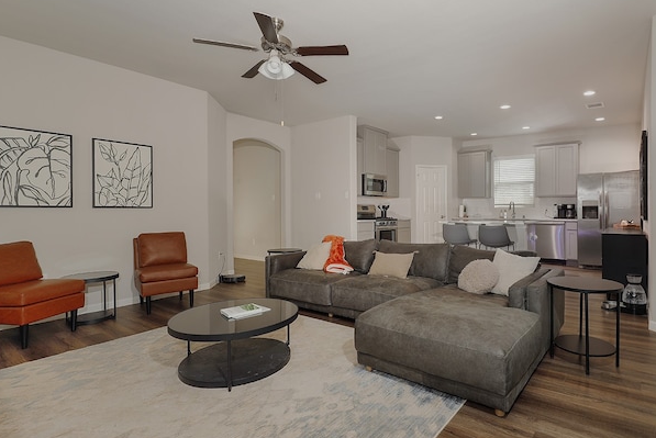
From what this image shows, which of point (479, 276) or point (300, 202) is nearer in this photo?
point (479, 276)

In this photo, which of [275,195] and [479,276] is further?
[275,195]

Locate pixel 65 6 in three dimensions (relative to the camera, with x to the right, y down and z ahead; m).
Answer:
(-2.18, -1.77, 2.94)

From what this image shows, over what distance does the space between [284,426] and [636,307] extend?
13.5ft

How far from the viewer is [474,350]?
1985 mm

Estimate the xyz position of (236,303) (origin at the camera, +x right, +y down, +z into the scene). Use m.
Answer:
(-0.76, 0.70, 2.96)

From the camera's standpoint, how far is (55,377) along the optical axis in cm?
243

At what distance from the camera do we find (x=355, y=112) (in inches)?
244

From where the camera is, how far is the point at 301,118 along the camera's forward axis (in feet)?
21.3

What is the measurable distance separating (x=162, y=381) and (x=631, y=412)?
2805 mm

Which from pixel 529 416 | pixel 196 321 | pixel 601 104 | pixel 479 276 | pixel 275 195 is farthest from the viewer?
pixel 275 195

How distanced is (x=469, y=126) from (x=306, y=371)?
21.1ft

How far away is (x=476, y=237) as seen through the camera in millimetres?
7998

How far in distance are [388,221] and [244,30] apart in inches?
192

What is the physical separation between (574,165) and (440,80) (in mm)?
4503

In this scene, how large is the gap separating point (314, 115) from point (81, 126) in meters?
3.56

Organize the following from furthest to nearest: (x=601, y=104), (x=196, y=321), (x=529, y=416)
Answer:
(x=601, y=104) > (x=196, y=321) > (x=529, y=416)

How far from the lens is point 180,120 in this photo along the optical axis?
488cm

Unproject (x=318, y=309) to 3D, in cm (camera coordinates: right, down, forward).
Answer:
(-11, 98, 390)

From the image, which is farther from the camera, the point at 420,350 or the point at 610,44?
the point at 610,44

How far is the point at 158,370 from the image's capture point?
8.30ft

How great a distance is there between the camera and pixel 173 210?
4845mm

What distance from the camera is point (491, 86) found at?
495cm
